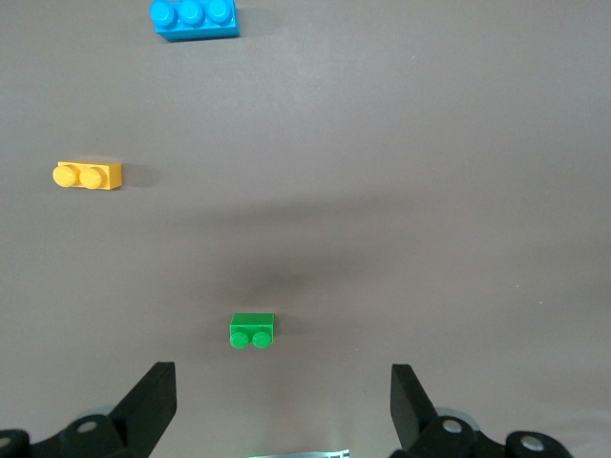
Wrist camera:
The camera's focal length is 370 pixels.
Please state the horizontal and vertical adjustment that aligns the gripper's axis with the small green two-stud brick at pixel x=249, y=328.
Left by 7.7 cm and down by 11.2 cm
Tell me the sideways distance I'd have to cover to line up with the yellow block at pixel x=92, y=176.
Left by 25.7 cm
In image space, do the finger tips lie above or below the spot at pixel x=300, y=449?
Above
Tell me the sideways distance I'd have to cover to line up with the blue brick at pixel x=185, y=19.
Left by 13.0 cm
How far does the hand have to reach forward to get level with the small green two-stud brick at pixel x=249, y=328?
37.3 cm
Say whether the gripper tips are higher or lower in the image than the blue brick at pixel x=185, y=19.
Lower
